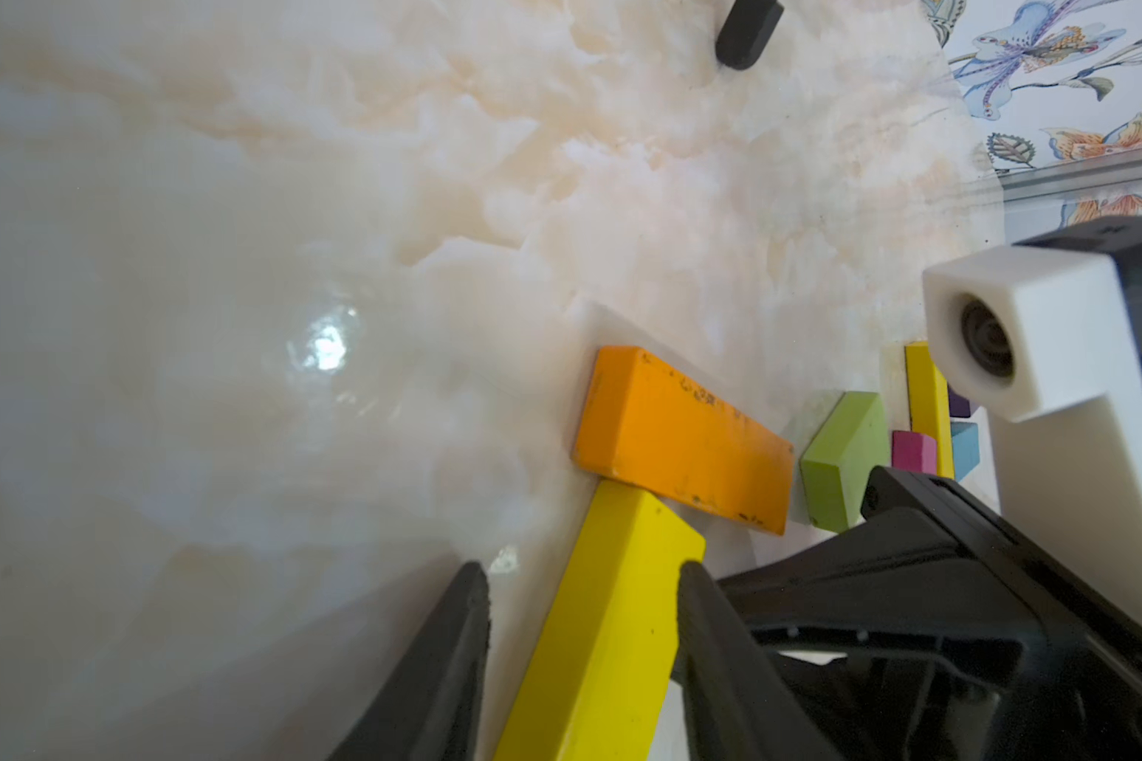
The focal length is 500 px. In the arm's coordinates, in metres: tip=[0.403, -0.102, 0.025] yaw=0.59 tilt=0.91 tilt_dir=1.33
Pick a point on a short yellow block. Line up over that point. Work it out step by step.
Short yellow block: pixel (588, 702)
Going straight down, the gripper lands at: (533, 568)
Gap right in the picture ≈ 0.003 m
Gap up in the picture ≈ -0.021 m
Picture right, in the arm's axes = (cos(yaw), sin(yaw)) = (cos(0.59), sin(0.59)) = (0.831, 0.556)
Picture up, in the arm's axes = (-sin(yaw), cos(yaw)) = (-0.556, 0.831)
Move = gap right × picture right + gap up × picture up = 0.003 × (0.831, 0.556) + (-0.021) × (-0.556, 0.831) = (0.014, -0.016) m
Target = tip + move = (0.403, -0.102) + (0.014, -0.016) = (0.417, -0.118) m
Length of the move = √(0.014² + (-0.016)²) = 0.021 m
Already lined up (within 0.02 m)? 0.021 ≥ 0.02, so no
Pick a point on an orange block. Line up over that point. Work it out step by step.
Orange block: pixel (662, 438)
Going straight down, the gripper lands at: (533, 568)
Gap right in the picture ≈ 0.028 m
Gap up in the picture ≈ 0.024 m
Picture right, in the arm's axes = (cos(yaw), sin(yaw)) = (cos(0.59), sin(0.59)) = (0.831, 0.556)
Picture up, in the arm's axes = (-sin(yaw), cos(yaw)) = (-0.556, 0.831)
Move = gap right × picture right + gap up × picture up = 0.028 × (0.831, 0.556) + 0.024 × (-0.556, 0.831) = (0.010, 0.036) m
Target = tip + move = (0.403, -0.102) + (0.010, 0.036) = (0.413, -0.066) m
Length of the move = √(0.010² + 0.036²) = 0.037 m
Already lined up (within 0.02 m)? 0.037 ≥ 0.02, so no
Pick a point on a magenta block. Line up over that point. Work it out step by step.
Magenta block: pixel (913, 446)
Going straight down, the gripper lands at: (533, 568)
Gap right in the picture ≈ 0.258 m
Gap up in the picture ≈ -0.003 m
Picture right, in the arm's axes = (cos(yaw), sin(yaw)) = (cos(0.59), sin(0.59)) = (0.831, 0.556)
Picture up, in the arm's axes = (-sin(yaw), cos(yaw)) = (-0.556, 0.831)
Move = gap right × picture right + gap up × picture up = 0.258 × (0.831, 0.556) + (-0.003) × (-0.556, 0.831) = (0.216, 0.141) m
Target = tip + move = (0.403, -0.102) + (0.216, 0.141) = (0.619, 0.039) m
Length of the move = √(0.216² + 0.141²) = 0.258 m
Already lined up (within 0.02 m)? 0.258 ≥ 0.02, so no
